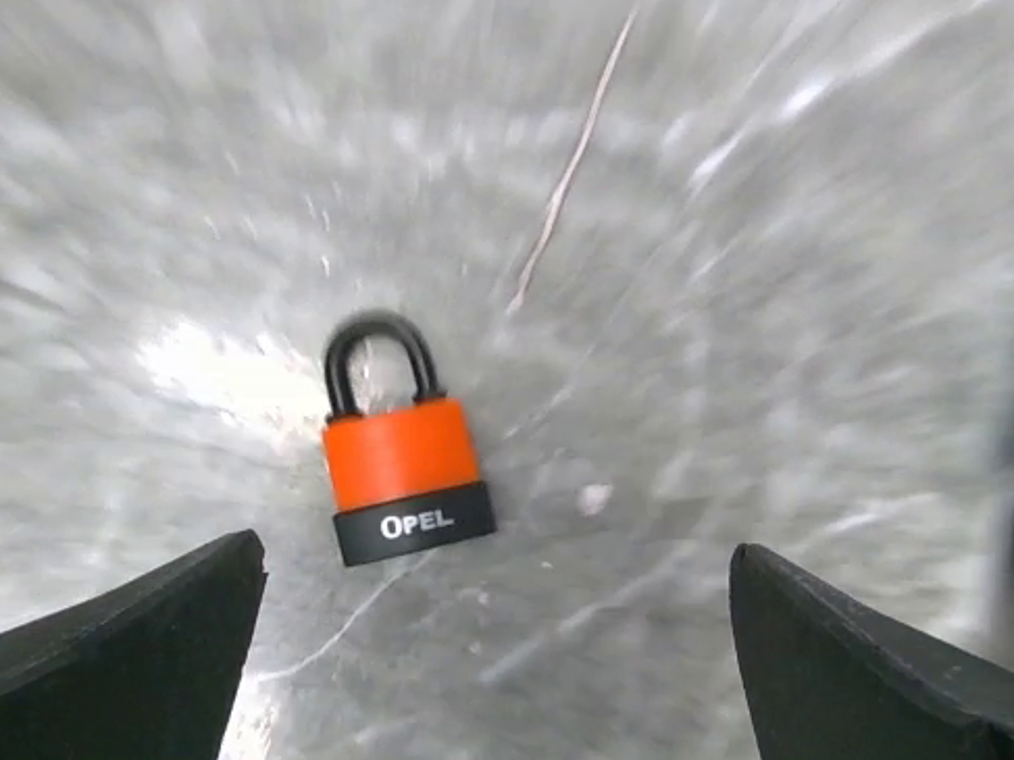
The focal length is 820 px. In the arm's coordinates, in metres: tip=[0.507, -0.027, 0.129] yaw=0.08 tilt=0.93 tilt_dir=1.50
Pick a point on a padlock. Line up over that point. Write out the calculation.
Padlock: pixel (411, 492)
Going straight down, the gripper lands at: (443, 530)
Error right in the picture: about -0.010 m
Error up in the picture: about 0.011 m
Picture right, in the arm's axes = (cos(yaw), sin(yaw)) = (cos(0.08), sin(0.08)) = (0.997, 0.080)
Picture up, in the arm's axes = (-sin(yaw), cos(yaw)) = (-0.080, 0.997)
Move = error right * picture right + error up * picture up = -0.010 * (0.997, 0.080) + 0.011 * (-0.080, 0.997) = (-0.011, 0.010) m
Target = tip + move = (0.507, -0.027) + (-0.011, 0.010) = (0.496, -0.017) m
Length of the move = sqrt((-0.011)^2 + 0.010^2) = 0.015 m
Lined up to begin with (within 0.02 m)? 0.015 < 0.02, so yes
